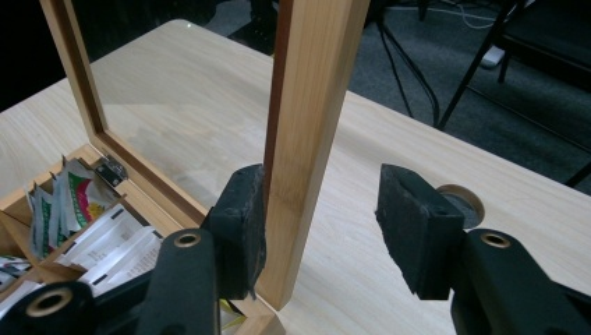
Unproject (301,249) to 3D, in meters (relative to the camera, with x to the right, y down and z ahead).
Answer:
(0.003, 0.042, 0.154)

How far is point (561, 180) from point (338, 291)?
117.6cm

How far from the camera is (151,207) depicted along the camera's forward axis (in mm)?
228

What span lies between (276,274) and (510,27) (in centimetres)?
104.3

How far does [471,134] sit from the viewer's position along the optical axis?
1.171m

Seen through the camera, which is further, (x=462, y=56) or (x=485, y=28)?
(x=485, y=28)

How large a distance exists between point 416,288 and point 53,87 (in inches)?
22.03

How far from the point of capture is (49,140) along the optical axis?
0.382m

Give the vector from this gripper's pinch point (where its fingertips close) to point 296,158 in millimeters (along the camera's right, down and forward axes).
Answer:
(-8, -10, 2)

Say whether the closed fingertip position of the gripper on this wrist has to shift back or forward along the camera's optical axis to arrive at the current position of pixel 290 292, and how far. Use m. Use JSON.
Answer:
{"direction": "forward", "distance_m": 0.068}

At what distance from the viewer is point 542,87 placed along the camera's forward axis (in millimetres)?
1293

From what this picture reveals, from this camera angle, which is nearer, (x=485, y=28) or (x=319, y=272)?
(x=319, y=272)

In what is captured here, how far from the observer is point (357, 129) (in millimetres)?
365

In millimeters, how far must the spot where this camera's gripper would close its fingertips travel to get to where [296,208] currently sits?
22

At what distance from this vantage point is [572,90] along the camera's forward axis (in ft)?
4.177

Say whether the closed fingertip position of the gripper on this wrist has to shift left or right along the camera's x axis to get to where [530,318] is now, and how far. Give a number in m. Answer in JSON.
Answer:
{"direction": "right", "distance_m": 0.028}

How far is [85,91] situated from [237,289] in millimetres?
234

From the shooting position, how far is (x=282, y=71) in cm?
10.7

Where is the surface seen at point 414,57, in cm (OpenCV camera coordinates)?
(58.2, -53.0, 146.5)

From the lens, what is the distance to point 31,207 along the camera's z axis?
0.234 m

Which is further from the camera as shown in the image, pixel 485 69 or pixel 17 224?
pixel 485 69

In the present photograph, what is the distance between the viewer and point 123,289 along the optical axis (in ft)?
0.198

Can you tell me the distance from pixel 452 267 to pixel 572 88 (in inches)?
66.75

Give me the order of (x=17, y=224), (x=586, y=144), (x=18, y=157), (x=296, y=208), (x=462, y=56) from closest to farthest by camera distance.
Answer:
(x=296, y=208), (x=17, y=224), (x=18, y=157), (x=586, y=144), (x=462, y=56)

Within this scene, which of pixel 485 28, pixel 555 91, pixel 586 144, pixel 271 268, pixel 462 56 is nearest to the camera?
pixel 271 268

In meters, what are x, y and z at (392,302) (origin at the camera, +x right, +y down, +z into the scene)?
(0.081, 0.112, 0.250)

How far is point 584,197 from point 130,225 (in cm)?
41.9
